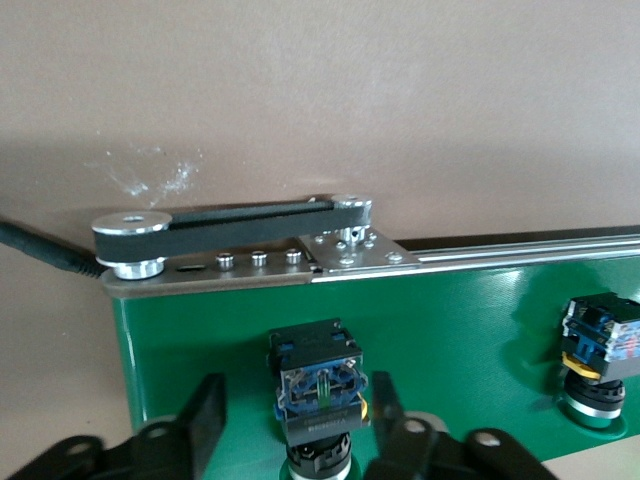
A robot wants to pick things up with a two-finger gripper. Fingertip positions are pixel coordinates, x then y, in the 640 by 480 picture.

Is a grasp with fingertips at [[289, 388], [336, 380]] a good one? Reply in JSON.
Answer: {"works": false, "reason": "too_narrow"}

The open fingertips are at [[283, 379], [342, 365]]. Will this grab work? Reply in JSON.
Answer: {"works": false, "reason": "too_narrow"}

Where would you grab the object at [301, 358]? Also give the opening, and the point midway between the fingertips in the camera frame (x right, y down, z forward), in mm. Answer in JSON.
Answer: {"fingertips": [[244, 386], [376, 358]], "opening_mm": 61, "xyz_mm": [-4, 57, 174]}

